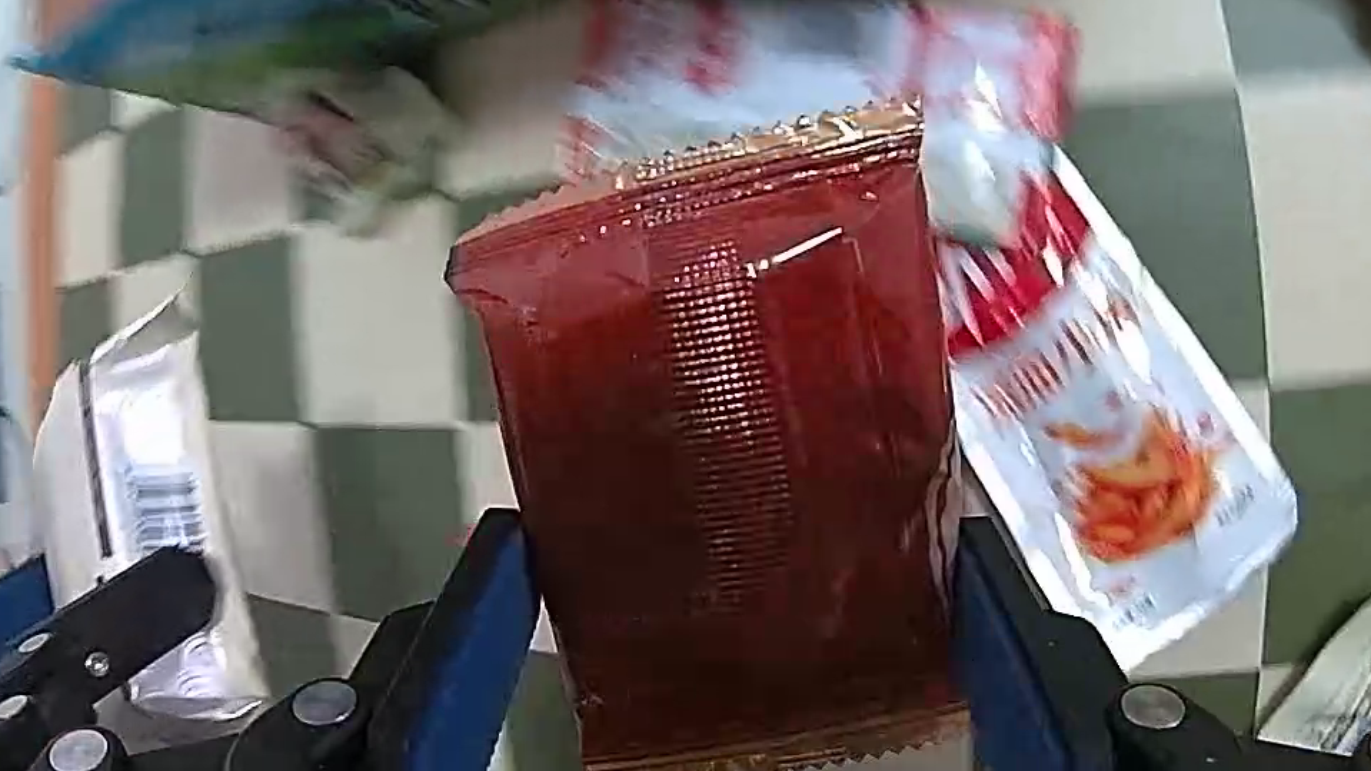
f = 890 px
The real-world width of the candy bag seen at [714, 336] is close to 5.5 cm.
